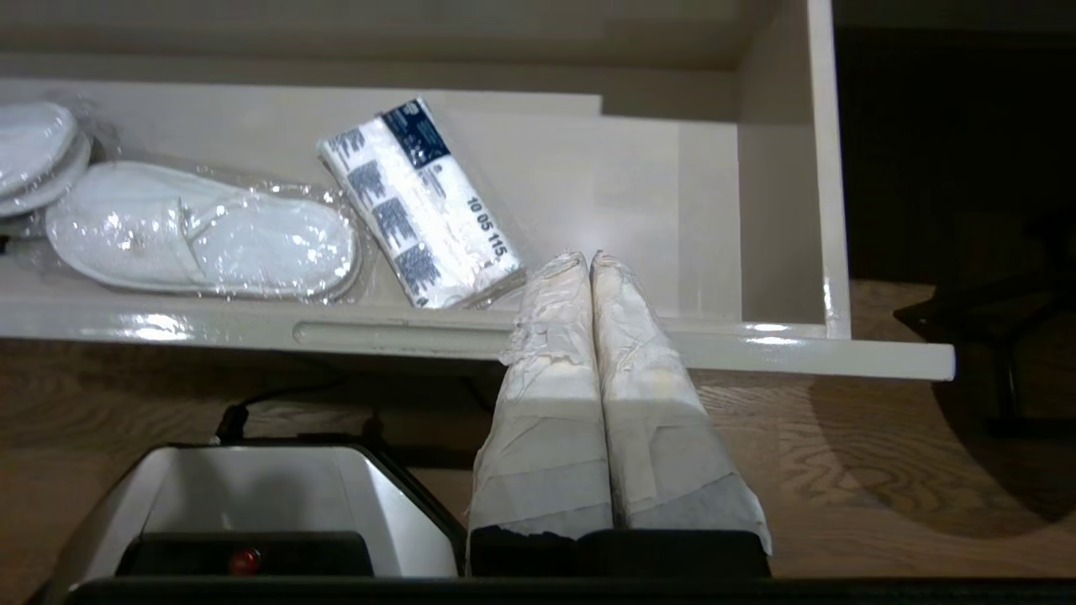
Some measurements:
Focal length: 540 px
What would a ruler say the slipper at (158, 229) is, lengthwise? around 27.6 cm
Find the true width of the slipper at (158, 229). around 10.1 cm
What's the length of the vector from the slipper at (158, 229) to the blue-printed tissue pack at (398, 170)? around 21.3 cm
